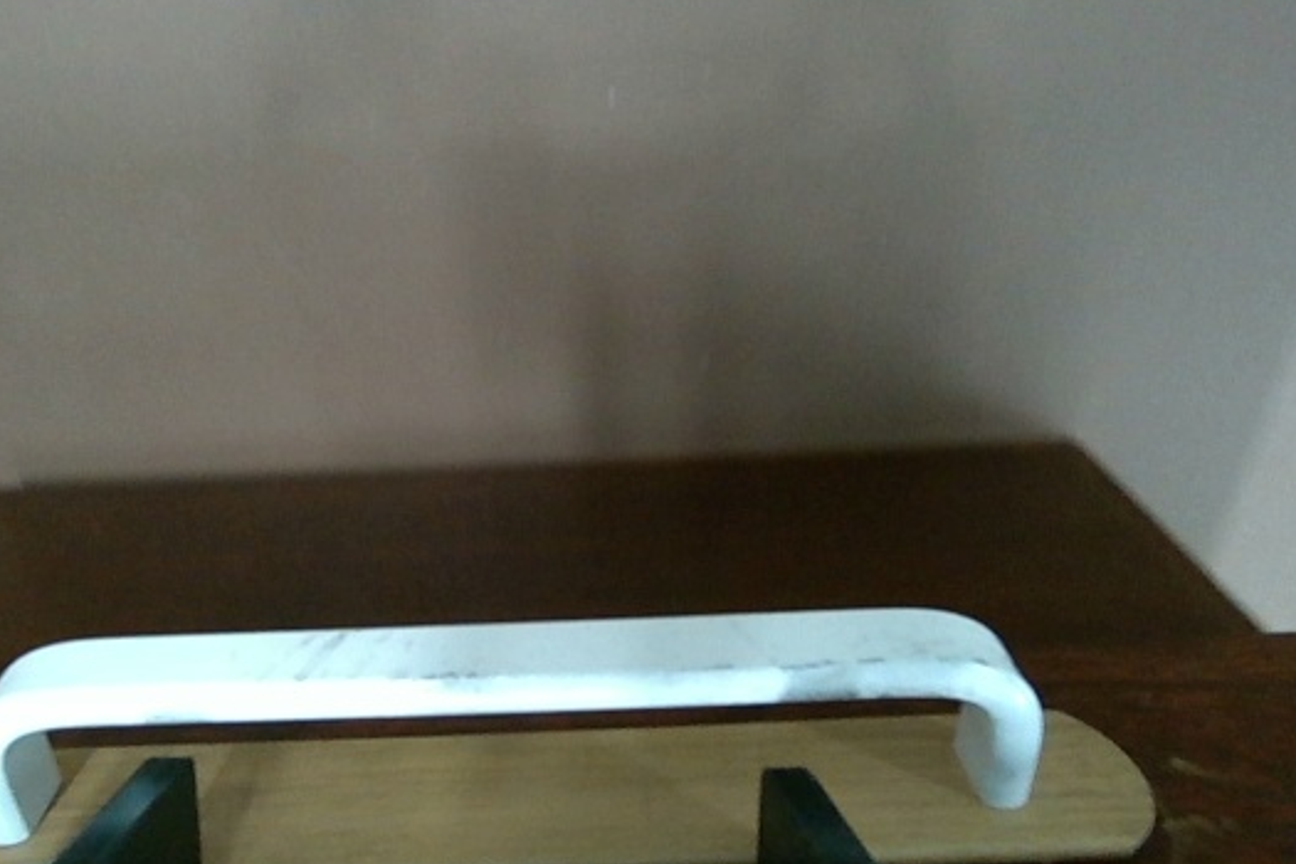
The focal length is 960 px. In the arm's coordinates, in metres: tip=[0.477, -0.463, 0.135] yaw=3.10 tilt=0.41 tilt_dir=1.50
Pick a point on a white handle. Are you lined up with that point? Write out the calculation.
White handle: at (494, 675)
Where the gripper would land: (478, 814)
Offset right in the image ≈ 0.005 m
Offset up in the image ≈ 0.035 m
Image right, in the arm's axes = (cos(yaw), sin(yaw)) = (cos(3.10), sin(3.10)) = (-0.999, 0.042)
Image up, in the arm's axes = (-sin(yaw), cos(yaw)) = (-0.042, -0.999)
Move = offset right × image right + offset up × image up = 0.005 × (-0.999, 0.042) + 0.035 × (-0.042, -0.999) = (-0.006, -0.035) m
Goal = tip + move = (0.477, -0.463) + (-0.006, -0.035) = (0.471, -0.498) m
Distance to move = √((-0.006)² + (-0.035)²) = 0.036 m
Lined up (within 0.02 m)? 0.036 ≥ 0.02, so no
